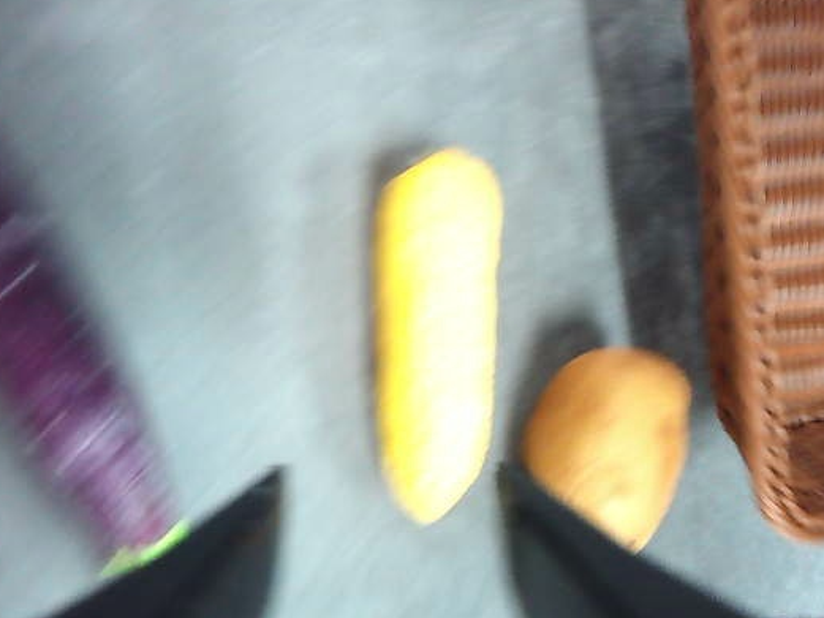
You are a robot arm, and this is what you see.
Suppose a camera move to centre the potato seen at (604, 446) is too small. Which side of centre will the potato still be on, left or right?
right
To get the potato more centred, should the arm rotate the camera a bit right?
yes
